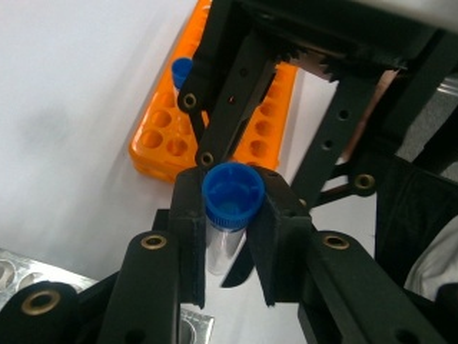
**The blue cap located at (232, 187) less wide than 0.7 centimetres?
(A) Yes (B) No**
(B) No

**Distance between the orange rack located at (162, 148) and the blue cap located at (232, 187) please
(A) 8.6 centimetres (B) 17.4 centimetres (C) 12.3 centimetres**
(B) 17.4 centimetres

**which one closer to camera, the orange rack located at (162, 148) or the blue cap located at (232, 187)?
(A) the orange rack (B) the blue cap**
(B) the blue cap

